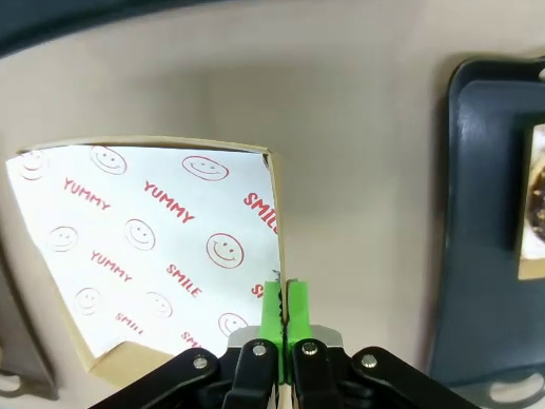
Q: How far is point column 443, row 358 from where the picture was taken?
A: About 0.379 m.
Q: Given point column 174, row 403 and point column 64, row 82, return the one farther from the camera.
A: Point column 64, row 82.
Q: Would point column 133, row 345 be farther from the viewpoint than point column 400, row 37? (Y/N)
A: N.
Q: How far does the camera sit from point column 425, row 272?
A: About 0.353 m.
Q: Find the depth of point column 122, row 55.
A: About 0.310 m.
